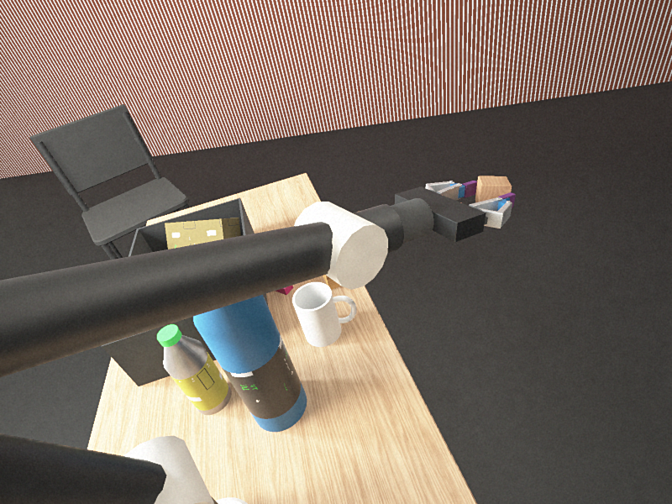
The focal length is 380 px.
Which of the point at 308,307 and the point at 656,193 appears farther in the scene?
the point at 656,193

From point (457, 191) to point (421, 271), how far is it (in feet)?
4.11

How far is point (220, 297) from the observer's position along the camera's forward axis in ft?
1.00

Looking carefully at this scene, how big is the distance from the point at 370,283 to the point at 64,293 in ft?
5.14

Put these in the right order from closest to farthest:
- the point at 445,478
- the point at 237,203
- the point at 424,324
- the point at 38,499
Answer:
the point at 38,499, the point at 445,478, the point at 237,203, the point at 424,324

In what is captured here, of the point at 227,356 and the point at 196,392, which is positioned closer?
the point at 227,356

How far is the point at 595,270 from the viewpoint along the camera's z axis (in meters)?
1.57

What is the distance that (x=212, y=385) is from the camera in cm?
59.3

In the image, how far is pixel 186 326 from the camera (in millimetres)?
644

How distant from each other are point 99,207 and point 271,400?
5.882ft

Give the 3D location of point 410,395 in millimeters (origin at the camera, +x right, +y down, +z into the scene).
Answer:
(114, 220, 581)

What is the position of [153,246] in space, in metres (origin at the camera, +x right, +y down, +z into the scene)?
(-0.461, -0.014, 0.952)

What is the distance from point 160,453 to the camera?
0.36m

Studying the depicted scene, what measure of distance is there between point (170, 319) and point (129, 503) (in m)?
0.16

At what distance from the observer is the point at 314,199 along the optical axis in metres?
1.11

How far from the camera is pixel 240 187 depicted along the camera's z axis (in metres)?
2.83

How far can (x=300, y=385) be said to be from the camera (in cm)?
57.9
